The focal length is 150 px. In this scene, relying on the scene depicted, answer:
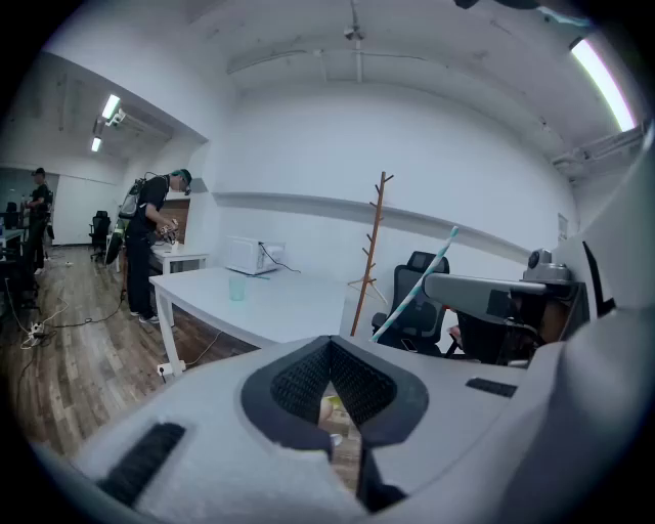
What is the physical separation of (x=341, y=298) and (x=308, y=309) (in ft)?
0.967

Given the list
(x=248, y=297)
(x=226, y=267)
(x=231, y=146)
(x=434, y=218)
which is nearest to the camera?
(x=248, y=297)

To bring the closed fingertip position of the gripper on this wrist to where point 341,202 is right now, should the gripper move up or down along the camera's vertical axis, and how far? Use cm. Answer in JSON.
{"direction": "up", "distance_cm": 61.9}

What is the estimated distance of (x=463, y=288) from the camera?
0.101 metres

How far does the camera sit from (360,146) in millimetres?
1253

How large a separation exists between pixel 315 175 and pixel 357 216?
55.8cm

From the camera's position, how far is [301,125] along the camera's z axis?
132.6 centimetres

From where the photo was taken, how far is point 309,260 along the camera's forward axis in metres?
1.532

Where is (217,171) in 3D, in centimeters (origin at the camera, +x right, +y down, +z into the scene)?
(-137.5, -113.0, 152.2)

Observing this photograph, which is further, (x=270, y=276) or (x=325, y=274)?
(x=325, y=274)

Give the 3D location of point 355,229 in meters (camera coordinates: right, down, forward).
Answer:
(0.265, -0.307, 1.444)

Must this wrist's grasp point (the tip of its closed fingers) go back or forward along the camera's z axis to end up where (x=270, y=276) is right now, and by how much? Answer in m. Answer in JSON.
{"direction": "forward", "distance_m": 0.998}

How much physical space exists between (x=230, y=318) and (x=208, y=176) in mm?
1918

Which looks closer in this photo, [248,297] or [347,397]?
[347,397]

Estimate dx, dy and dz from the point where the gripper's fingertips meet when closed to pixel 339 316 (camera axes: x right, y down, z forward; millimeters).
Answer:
(43, 193, 558)

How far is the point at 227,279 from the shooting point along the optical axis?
84.1 cm

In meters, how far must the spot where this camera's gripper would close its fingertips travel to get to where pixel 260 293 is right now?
0.756

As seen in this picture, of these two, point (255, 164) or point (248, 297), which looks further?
point (255, 164)

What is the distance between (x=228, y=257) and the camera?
1.028m

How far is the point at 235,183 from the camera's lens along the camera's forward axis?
1.485 meters

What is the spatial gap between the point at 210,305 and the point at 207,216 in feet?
5.476

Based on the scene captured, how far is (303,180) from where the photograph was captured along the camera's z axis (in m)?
1.360

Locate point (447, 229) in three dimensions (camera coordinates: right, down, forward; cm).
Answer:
(116.9, -31.4, 127.1)

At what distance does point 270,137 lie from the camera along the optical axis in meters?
1.388

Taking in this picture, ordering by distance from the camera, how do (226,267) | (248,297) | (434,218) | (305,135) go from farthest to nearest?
(305,135) > (434,218) > (226,267) > (248,297)

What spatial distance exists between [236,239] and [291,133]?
1.293m

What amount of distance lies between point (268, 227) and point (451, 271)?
1922 millimetres
